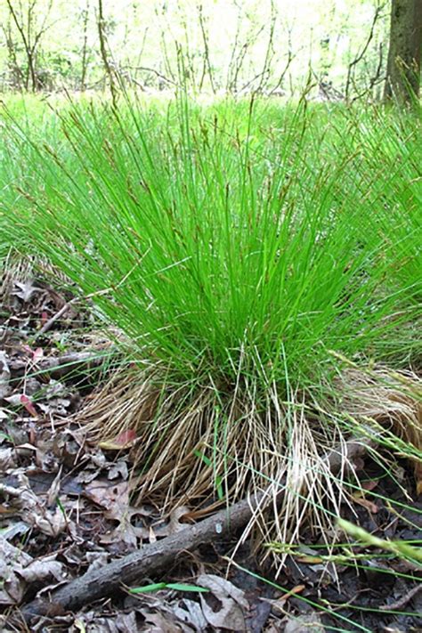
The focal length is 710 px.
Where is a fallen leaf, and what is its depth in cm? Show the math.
Pixel: (42, 570)
Edge pixels: (17, 572), (62, 568)
Apparent size = √((62 - 17)² + (572 - 568)²) = 45 px
True size ≈ 7.7 cm
Distance = focal length × true size / apparent size = 710 × 7.7 / 45 = 121.5 cm
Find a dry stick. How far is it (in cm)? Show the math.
Pixel: (167, 548)
Edge pixels: (26, 618), (373, 442)
Apparent size = √((373 - 26)² + (618 - 442)²) = 389 px
True size ≈ 65.7 cm
Distance = focal length × true size / apparent size = 710 × 65.7 / 389 = 119.9 cm
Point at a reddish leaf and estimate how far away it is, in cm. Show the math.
Pixel: (120, 441)
Edge pixels: (101, 448), (136, 435)
Apparent size = √((136 - 101)² + (448 - 435)²) = 37 px
True size ≈ 7.8 cm
Distance = focal length × true size / apparent size = 710 × 7.8 / 37 = 149.7 cm
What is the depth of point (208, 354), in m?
1.42
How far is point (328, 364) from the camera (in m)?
1.43
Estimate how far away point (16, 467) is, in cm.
144.0
